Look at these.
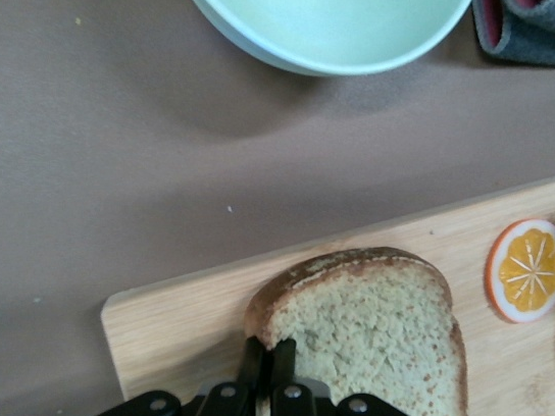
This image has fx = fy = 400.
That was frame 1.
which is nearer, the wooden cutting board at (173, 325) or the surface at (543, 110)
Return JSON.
{"result": "wooden cutting board at (173, 325)"}
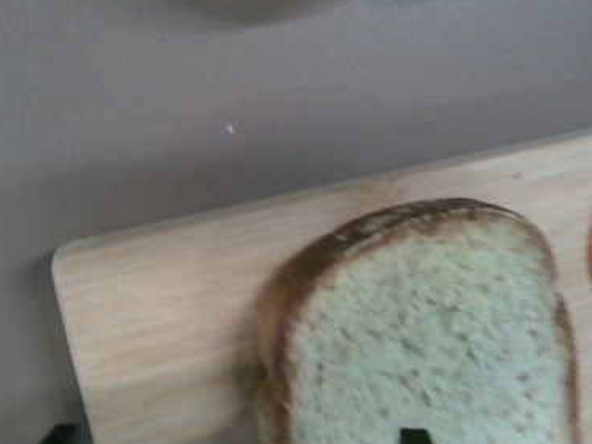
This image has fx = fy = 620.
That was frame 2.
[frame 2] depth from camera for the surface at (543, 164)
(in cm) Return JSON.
{"result_cm": 21.6}
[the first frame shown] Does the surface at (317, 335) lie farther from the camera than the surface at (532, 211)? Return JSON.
{"result": false}
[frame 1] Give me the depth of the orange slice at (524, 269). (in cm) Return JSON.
{"result_cm": 20.4}
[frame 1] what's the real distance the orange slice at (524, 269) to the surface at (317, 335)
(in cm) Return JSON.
{"result_cm": 12.8}
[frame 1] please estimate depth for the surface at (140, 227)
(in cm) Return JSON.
{"result_cm": 16.7}
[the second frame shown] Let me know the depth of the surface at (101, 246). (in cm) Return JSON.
{"result_cm": 17.0}
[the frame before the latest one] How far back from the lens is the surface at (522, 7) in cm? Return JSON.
{"result_cm": 17.6}
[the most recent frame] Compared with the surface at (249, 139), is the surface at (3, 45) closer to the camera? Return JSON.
{"result": true}
